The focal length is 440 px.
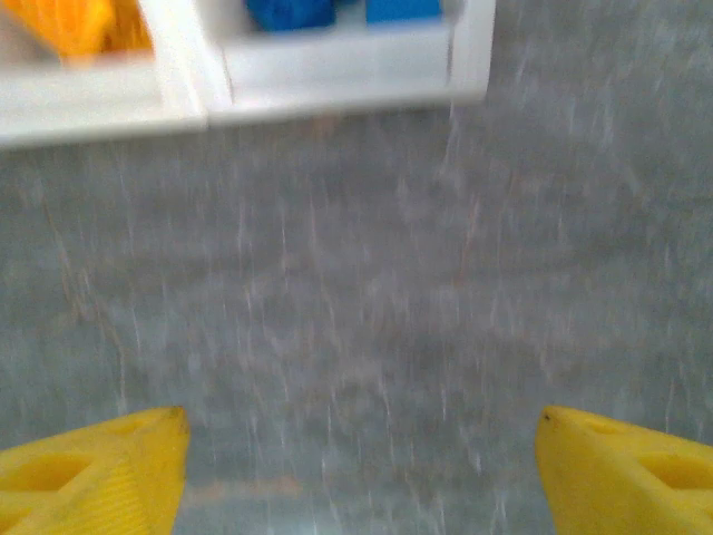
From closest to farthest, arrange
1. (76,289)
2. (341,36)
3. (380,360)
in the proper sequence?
(341,36)
(380,360)
(76,289)

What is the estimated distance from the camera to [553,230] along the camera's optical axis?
0.624 ft

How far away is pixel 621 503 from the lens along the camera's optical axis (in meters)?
0.065

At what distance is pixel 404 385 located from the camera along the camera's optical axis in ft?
0.609

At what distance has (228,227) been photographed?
0.685 feet

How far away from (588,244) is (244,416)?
16.8 cm

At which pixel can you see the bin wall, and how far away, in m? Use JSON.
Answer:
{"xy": [334, 56], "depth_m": 0.172}

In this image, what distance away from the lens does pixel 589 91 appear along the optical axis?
20.0 centimetres

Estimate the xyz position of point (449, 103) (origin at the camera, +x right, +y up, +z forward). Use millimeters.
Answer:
(42, 77, 207)

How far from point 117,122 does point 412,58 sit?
0.131 m

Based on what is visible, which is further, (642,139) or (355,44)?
(642,139)

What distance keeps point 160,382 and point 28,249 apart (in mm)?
102

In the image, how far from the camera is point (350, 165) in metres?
0.207

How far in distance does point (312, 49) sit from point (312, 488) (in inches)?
7.06

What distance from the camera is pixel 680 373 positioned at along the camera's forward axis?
0.173 meters

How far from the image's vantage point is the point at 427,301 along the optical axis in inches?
7.52

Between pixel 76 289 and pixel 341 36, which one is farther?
pixel 76 289

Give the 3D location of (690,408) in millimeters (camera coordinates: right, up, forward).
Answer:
(130, -57, 171)
